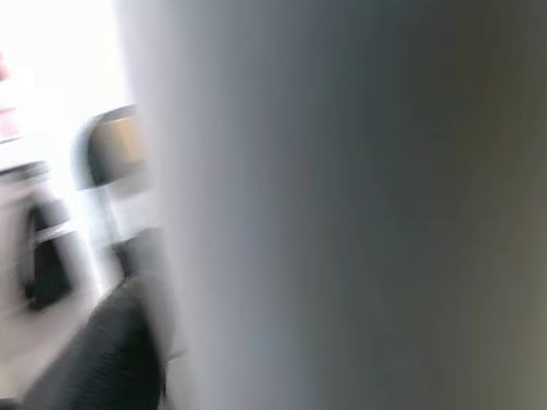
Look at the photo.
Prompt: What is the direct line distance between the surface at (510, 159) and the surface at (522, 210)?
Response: roughly 0.9 cm

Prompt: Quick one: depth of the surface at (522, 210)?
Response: roughly 6.6 cm

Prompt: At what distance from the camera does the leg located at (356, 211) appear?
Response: roughly 5.3 cm

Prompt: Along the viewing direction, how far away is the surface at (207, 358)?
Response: roughly 8.0 cm

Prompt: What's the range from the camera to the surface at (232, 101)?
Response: roughly 4.9 cm

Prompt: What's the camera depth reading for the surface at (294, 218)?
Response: roughly 6.1 cm

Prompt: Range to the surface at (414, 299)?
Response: roughly 6.3 cm

